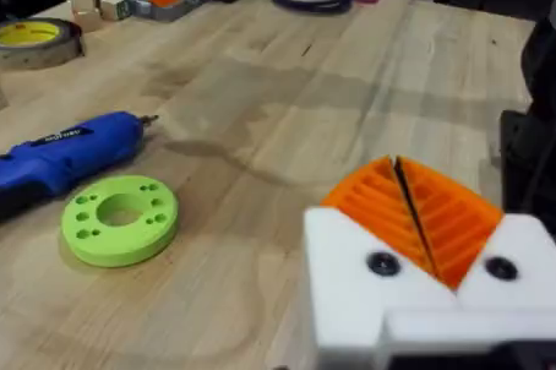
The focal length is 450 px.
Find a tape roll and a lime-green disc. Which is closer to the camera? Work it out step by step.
Tape roll: pixel (27, 44), depth: about 55.1 cm
Lime-green disc: pixel (112, 241), depth: about 33.3 cm
Depths: 33.3 < 55.1
Answer: lime-green disc
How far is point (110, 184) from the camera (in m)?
0.380
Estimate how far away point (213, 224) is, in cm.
37.9
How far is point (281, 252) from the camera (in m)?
0.360
